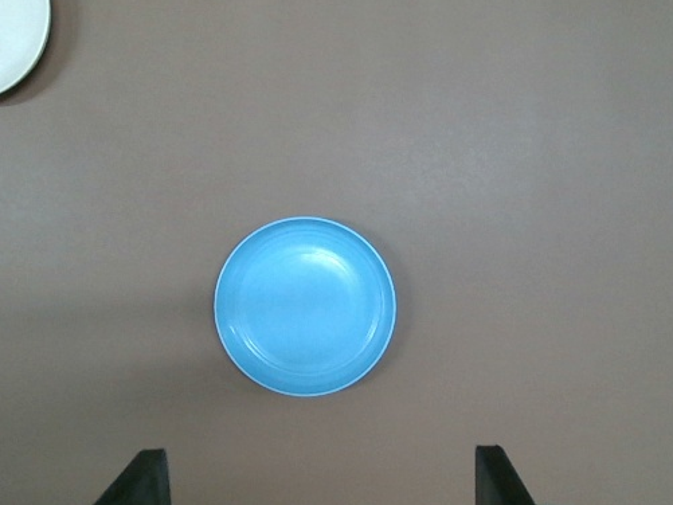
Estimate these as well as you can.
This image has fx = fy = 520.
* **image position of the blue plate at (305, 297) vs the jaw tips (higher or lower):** higher
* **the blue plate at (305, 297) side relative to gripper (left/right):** left
